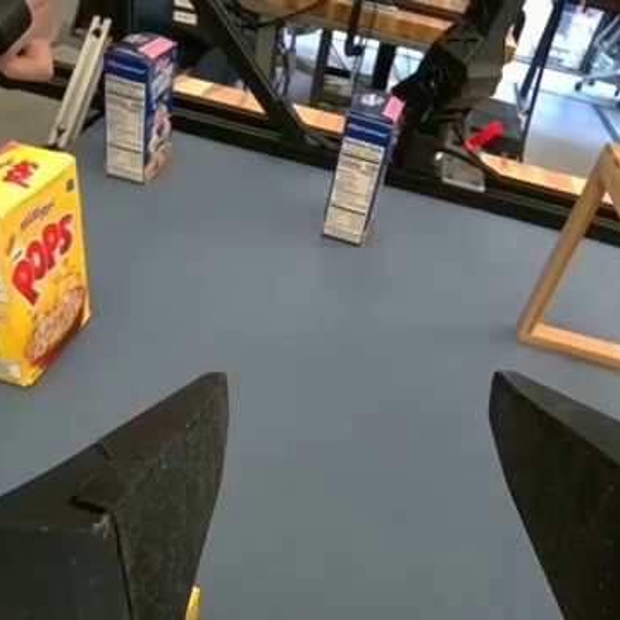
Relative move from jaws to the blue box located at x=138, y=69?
16.3 centimeters to the left / 7.4 centimeters up / 41.0 centimeters forward

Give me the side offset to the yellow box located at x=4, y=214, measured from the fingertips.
16.0 centimeters to the left

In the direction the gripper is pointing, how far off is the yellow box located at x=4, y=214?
around 16.5 centimeters

